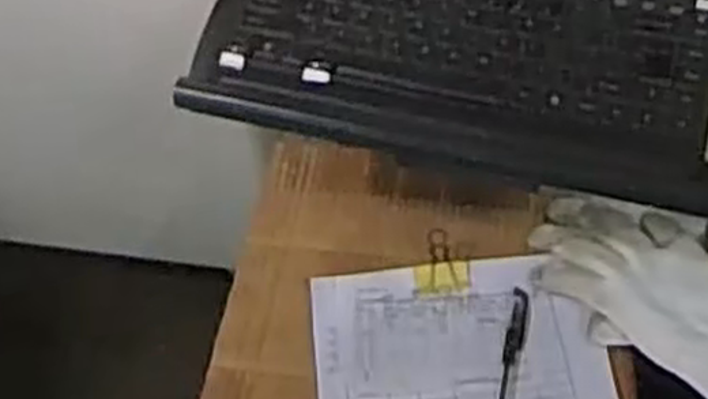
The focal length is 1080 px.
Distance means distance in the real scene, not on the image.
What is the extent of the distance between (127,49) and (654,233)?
2.703 ft

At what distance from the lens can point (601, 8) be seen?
2.297 ft

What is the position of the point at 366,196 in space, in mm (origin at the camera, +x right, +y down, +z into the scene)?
(11, -2, 889)

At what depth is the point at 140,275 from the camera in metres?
1.629

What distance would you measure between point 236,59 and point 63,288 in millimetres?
1039

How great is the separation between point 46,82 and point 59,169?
0.427ft

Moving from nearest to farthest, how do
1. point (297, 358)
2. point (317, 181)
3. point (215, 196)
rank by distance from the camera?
point (297, 358) → point (317, 181) → point (215, 196)

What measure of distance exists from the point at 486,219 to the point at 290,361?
19.6cm

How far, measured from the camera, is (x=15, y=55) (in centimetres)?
135.7

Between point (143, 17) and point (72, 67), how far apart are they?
0.110m

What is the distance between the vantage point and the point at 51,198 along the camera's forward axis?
1481mm

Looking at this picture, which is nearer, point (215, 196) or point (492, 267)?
point (492, 267)

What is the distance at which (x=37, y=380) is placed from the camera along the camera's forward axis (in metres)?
1.678

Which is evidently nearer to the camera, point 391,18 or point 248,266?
point 391,18

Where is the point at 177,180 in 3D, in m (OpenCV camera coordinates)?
(-0.241, -0.026, 1.490)

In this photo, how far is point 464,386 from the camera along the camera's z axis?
772 millimetres

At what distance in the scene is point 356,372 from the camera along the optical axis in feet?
2.576

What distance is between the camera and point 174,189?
1493 millimetres

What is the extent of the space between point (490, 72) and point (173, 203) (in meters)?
0.894

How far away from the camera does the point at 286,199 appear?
34.95 inches

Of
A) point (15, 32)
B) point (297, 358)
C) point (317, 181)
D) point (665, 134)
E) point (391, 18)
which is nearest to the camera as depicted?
point (665, 134)

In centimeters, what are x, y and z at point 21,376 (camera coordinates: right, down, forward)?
(-51.3, 27.3, 167.9)
